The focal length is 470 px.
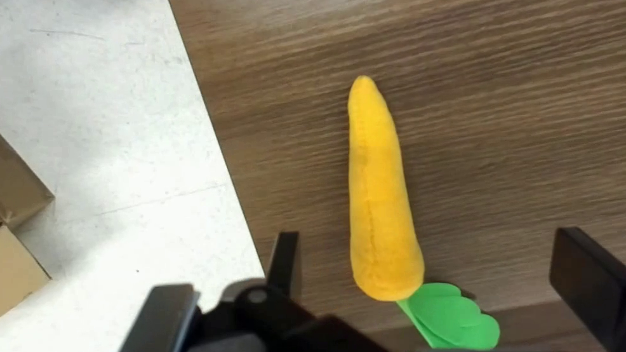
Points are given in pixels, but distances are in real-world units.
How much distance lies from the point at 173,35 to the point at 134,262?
550 mm

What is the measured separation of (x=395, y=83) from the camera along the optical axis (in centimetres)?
23.8

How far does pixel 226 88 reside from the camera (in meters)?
0.256

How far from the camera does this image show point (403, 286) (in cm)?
21.4

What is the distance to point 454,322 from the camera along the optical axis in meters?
0.272

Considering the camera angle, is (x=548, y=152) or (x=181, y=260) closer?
(x=548, y=152)

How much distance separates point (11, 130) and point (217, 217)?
1.619ft

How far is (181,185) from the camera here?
106.9 centimetres

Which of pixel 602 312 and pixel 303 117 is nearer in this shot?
pixel 602 312

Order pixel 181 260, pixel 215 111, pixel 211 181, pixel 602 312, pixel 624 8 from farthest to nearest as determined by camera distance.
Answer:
pixel 181 260 → pixel 211 181 → pixel 215 111 → pixel 624 8 → pixel 602 312

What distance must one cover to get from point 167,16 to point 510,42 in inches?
33.85

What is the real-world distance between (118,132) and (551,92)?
99.4 cm

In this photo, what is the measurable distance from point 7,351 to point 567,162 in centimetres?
150.7

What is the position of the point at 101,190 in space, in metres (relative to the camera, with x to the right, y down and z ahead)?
(-0.482, 0.035, 1.112)

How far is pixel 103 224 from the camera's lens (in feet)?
3.739

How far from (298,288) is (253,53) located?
147 mm

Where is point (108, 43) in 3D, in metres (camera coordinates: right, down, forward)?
(-0.415, -0.269, 0.997)

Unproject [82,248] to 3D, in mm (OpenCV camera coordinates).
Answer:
(-556, 176, 1170)

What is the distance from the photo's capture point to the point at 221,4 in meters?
0.243

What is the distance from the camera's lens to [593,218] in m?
0.240

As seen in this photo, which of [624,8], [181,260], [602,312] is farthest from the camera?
[181,260]

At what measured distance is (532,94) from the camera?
22.7 cm

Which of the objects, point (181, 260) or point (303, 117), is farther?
point (181, 260)
